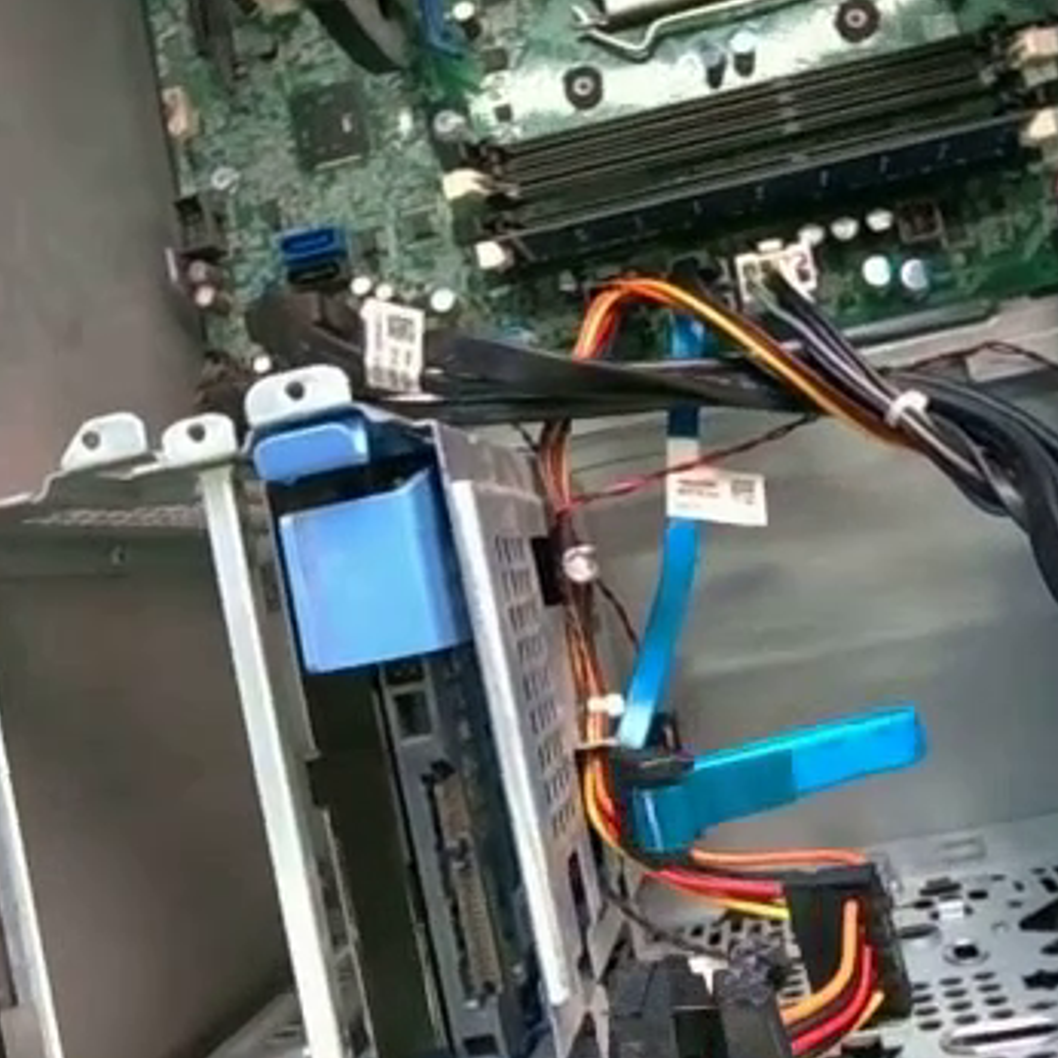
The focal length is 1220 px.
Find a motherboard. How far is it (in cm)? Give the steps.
Pixel: (503, 53)
Endpoints: (161, 81), (1055, 39)
Apparent size = √((1055 − 161)² + (81 − 39)²) = 895 px
True size ≈ 24.2 cm
Depth = focal length × true size / apparent size = 1220 × 24.2 / 895 = 33.0 cm
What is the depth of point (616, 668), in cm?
30.0
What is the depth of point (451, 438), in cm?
21.0
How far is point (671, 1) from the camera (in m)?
0.32
